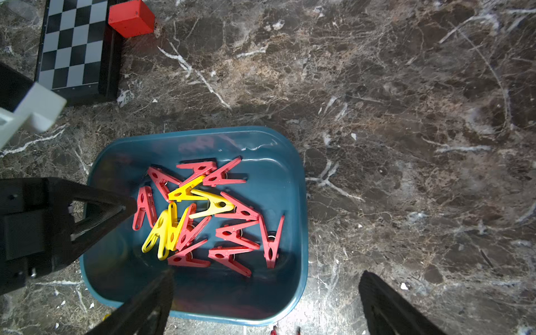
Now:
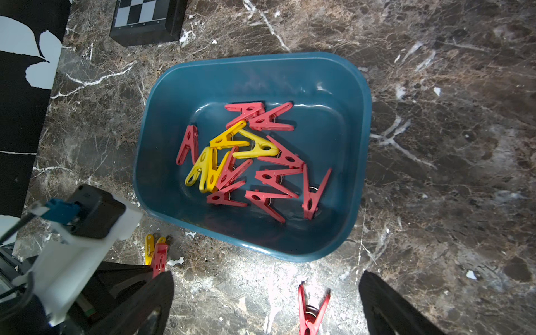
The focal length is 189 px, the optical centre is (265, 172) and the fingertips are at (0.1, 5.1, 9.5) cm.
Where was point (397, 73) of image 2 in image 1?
[322, 123]
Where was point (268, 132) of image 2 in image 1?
[222, 187]
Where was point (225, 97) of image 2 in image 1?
[175, 158]
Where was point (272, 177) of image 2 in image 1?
[232, 232]
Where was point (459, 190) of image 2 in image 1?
[383, 216]
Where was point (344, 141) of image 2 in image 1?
[291, 188]
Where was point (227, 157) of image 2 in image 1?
[185, 217]
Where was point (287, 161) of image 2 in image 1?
[243, 215]
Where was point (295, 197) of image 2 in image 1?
[257, 248]
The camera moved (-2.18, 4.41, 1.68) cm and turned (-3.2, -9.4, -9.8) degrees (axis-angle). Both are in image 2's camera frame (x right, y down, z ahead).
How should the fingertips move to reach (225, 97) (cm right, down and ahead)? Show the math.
In image 1: (175, 158)
Lens distortion: small, but non-square pixels can throw off triangulation
Depth ≈ 26.0 cm
Right of the camera ≈ -5.5 cm
Down from the camera ≈ -9.6 cm
From the fingertips = (right, down, depth) − fingertips = (-5.5, -9.6, 26.0) − (0.1, 5.1, 9.5) = (-5.6, -14.7, 16.5) cm
Is that point where the fingertips would close? no
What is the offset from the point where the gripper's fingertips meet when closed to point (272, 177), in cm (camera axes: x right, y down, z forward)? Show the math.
In image 1: (232, 232)
Lens distortion: small, but non-square pixels can throw off triangulation
Depth ≈ 21.8 cm
Right of the camera = (x − centre x) × depth ÷ focal length = (272 − 265) × 21.8 ÷ 189 = 0.8 cm
Down from the camera = (y − centre y) × depth ÷ focal length = (177 − 172) × 21.8 ÷ 189 = 0.6 cm
From the fingertips = (right, down, depth) − fingertips = (0.8, 0.6, 21.8) − (0.1, 5.1, 9.5) = (0.7, -4.5, 12.3) cm
Is that point where the fingertips would close? no
